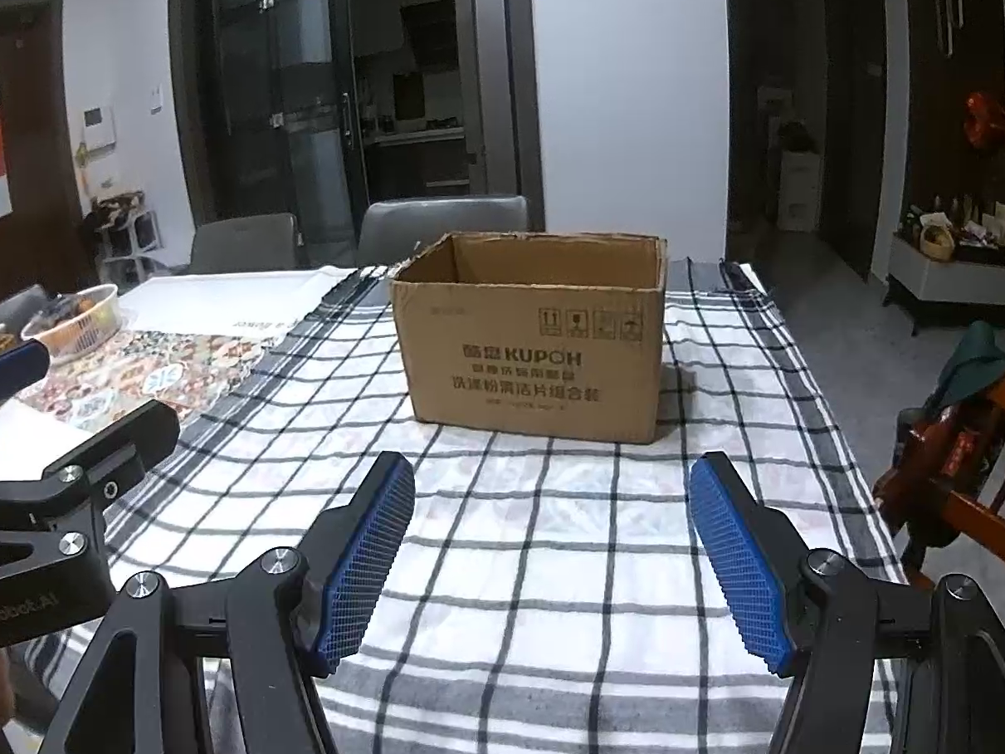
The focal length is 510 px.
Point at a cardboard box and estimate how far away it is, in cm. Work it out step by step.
Position in the image: (528, 335)
Edge pixels: (397, 327), (662, 340)
Size in pixels = sqrt((662 - 397)^2 + (340 - 327)^2) = 265 px
True size ≈ 23.0 cm
Distance = focal length * true size / size in pixels = 510 * 23.0 / 265 = 44.3 cm
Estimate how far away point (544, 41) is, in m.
1.404
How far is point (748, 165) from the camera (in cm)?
348.3
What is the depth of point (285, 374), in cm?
59.5
